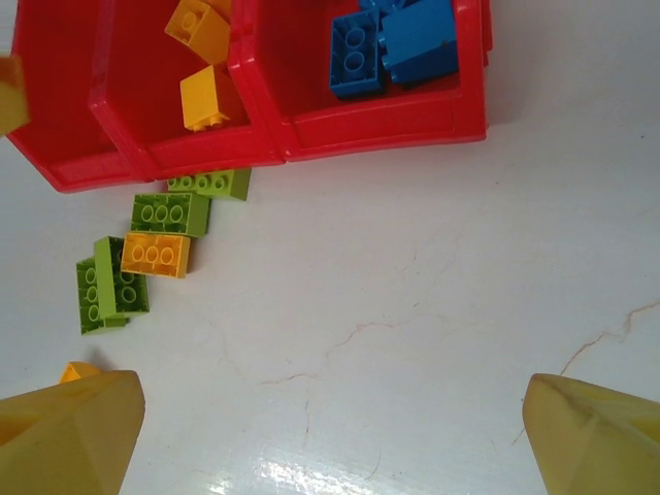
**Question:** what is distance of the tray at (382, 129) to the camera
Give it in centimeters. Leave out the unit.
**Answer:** 22.3

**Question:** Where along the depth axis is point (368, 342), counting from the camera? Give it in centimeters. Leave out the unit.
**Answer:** 24.9

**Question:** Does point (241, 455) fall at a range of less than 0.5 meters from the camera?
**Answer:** yes

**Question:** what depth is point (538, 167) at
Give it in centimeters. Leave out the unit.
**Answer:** 21.9

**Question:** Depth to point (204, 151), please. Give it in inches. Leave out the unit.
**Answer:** 10.8

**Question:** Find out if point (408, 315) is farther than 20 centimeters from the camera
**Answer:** yes

